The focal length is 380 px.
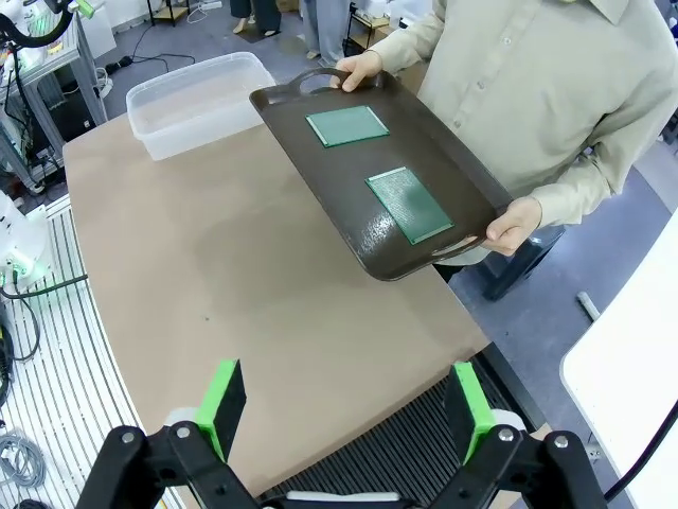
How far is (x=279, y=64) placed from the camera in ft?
7.304

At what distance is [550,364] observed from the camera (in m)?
1.524

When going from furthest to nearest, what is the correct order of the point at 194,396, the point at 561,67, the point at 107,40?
1. the point at 107,40
2. the point at 194,396
3. the point at 561,67

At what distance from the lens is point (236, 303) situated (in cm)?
64.2

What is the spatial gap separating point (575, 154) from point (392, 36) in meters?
0.419

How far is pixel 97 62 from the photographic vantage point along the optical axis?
216.8cm

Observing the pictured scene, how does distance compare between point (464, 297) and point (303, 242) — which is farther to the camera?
point (464, 297)

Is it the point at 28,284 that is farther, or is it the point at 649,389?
the point at 28,284

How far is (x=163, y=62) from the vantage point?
2.167 metres

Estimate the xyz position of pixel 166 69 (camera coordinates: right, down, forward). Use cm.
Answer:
(-115.0, -129.1, 212.7)

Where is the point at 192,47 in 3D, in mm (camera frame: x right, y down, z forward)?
(-1047, -1537, 2265)

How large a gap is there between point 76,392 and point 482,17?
104.2 cm

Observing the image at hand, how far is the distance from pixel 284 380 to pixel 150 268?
325mm

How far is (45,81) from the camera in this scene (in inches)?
59.63

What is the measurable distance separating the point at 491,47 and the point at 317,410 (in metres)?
0.641

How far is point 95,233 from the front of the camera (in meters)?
0.671

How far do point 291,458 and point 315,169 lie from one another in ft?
1.440

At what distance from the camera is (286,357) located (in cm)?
60.9

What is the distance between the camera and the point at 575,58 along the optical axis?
15.90 inches

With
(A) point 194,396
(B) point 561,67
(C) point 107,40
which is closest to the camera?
(B) point 561,67

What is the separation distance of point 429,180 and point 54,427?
35.26 inches

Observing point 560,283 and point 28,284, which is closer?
point 28,284

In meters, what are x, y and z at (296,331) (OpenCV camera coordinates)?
(-0.073, 0.115, 0.632)
